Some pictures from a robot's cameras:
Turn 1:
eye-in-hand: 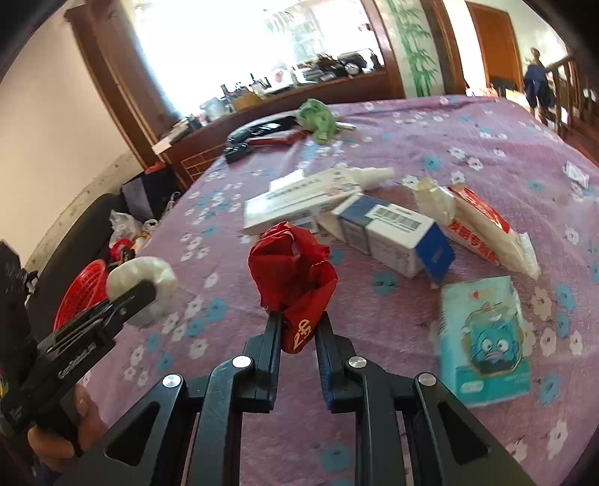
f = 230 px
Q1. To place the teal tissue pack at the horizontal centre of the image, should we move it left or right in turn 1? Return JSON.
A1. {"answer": "left"}

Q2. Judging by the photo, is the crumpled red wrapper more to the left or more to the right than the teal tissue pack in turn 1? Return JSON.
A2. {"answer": "left"}

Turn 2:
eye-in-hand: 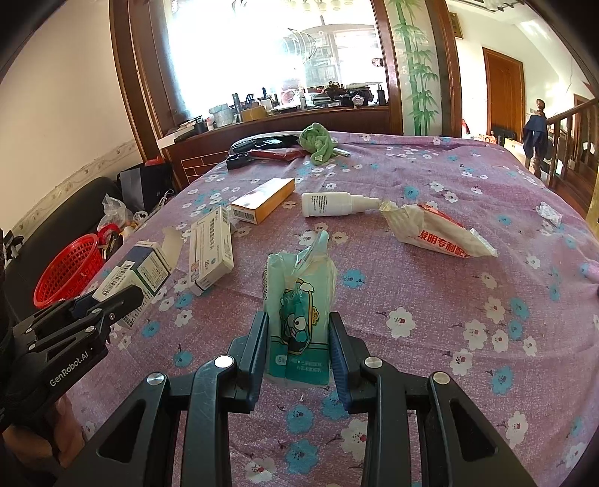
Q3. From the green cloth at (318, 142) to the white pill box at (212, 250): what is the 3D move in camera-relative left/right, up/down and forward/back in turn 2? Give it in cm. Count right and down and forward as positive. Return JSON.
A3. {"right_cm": -13.7, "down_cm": 25.5, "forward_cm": -24.7}

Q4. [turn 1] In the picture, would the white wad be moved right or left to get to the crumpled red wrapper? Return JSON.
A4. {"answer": "right"}

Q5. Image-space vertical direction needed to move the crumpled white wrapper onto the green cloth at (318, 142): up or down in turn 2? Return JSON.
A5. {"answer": "up"}

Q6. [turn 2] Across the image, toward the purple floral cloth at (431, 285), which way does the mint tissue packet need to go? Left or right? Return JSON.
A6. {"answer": "right"}

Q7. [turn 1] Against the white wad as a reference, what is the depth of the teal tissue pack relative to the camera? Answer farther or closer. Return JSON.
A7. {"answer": "closer"}

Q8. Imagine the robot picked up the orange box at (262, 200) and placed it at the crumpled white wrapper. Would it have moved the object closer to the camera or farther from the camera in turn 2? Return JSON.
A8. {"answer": "closer"}

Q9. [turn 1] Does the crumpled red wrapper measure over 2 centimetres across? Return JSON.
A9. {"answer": true}

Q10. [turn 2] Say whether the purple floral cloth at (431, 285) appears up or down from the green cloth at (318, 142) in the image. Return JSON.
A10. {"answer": "down"}

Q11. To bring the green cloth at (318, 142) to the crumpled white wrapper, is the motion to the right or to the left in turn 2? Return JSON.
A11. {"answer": "right"}

